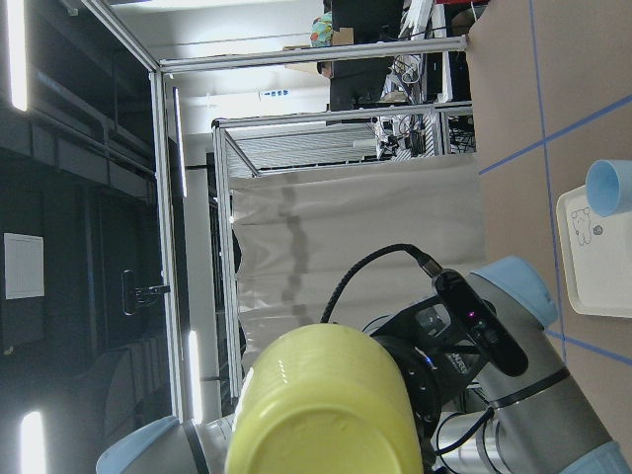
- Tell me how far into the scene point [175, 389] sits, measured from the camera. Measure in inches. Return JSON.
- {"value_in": 52}
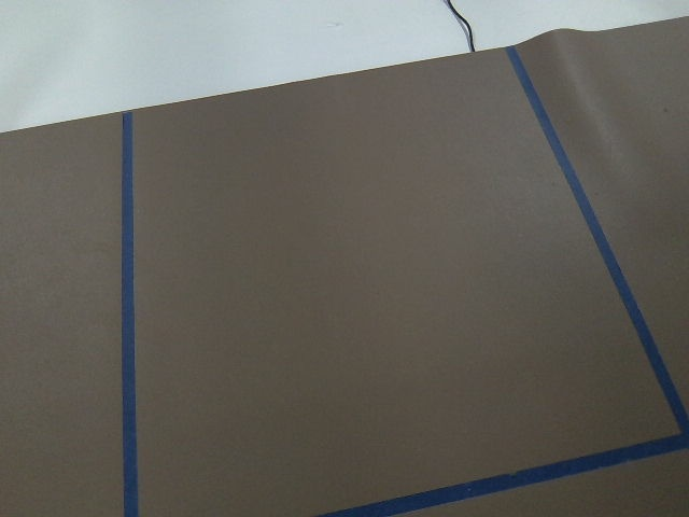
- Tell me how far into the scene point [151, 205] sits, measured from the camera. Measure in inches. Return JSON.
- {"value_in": 18}
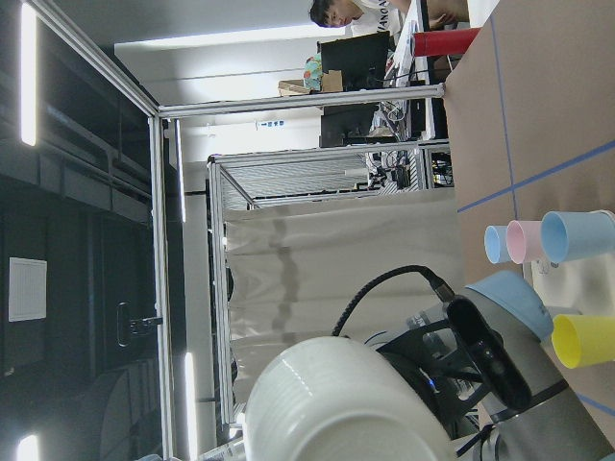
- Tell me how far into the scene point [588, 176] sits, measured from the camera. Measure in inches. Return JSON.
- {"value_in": 27}
